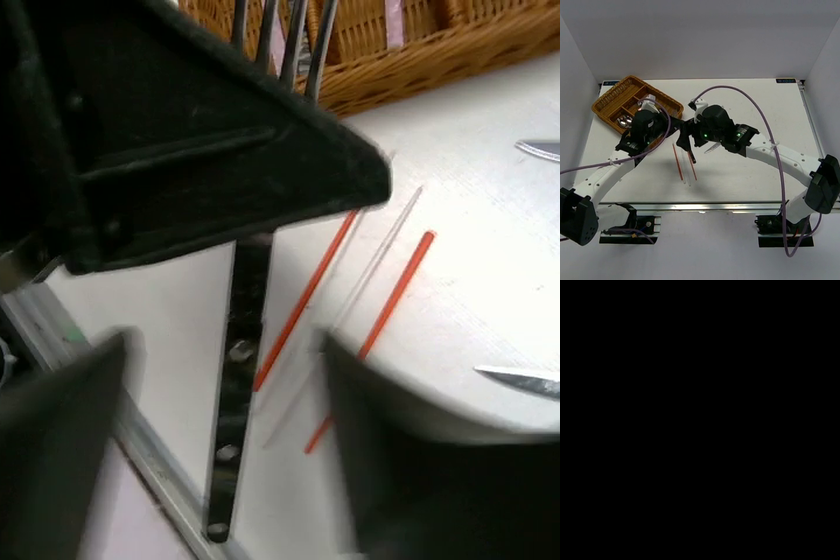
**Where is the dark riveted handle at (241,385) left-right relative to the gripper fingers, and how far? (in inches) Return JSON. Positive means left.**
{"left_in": -0.2}

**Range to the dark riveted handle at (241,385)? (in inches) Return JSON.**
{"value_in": 6.1}

